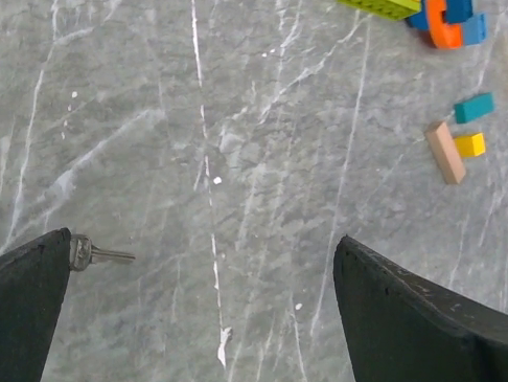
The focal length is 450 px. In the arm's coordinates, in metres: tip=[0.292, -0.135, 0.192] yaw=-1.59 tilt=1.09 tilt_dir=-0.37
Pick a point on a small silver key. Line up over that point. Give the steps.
Small silver key: pixel (89, 254)
Going straight down, the gripper lands at: (59, 235)
Gap right in the image ≈ 0.021 m
Gap up in the image ≈ -0.014 m
Image right, in the arm's axes = (cos(yaw), sin(yaw)) = (cos(-1.59), sin(-1.59)) = (-0.019, -1.000)
Image up, in the arm's axes = (-sin(yaw), cos(yaw)) = (1.000, -0.019)
Move = gap right × image right + gap up × image up = 0.021 × (-0.019, -1.000) + (-0.014) × (1.000, -0.019) = (-0.014, -0.021) m
Target = tip + move = (0.292, -0.135) + (-0.014, -0.021) = (0.278, -0.156) m
Distance to move = √((-0.014)² + (-0.021)²) = 0.025 m
Lined up before moving (within 0.02 m)? 0.025 ≥ 0.02, so no
